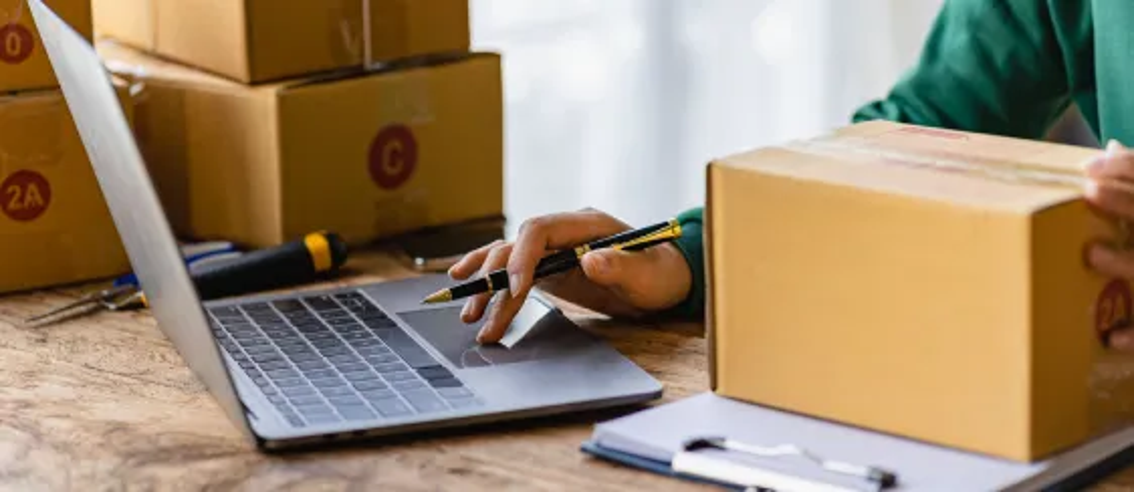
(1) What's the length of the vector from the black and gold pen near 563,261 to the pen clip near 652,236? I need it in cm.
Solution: Roughly 5.4 centimetres in a straight line.
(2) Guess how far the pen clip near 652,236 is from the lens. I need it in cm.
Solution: It's 156.2 centimetres away.
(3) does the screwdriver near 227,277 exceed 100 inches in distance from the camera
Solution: no
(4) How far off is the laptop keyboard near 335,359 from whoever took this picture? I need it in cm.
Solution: I'd estimate 147.4 centimetres.
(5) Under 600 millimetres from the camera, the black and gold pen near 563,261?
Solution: no
